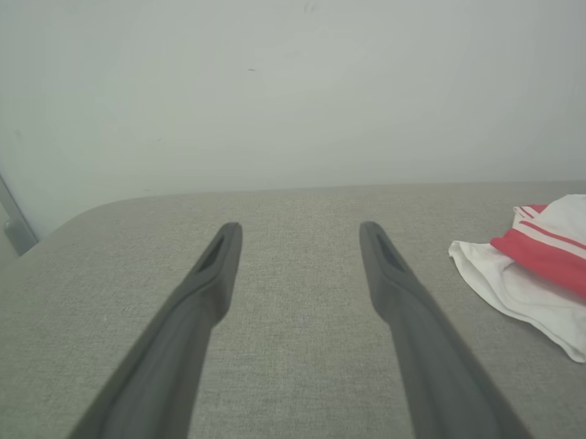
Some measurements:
> Need depth of the surface at (470, 35) from the camera.
472mm
> Figure out the depth difference between the surface at (210, 42) and the closer surface at (204, 274)
427mm
> Could you estimate how much farther the surface at (63, 39) is from the camera than the surface at (85, 346)?
276mm
> Which of these is closer to the viewer: the surface at (371, 241) or the surface at (91, 73)?
the surface at (371, 241)
> how far apart the surface at (204, 274) and the surface at (210, 42)
547mm
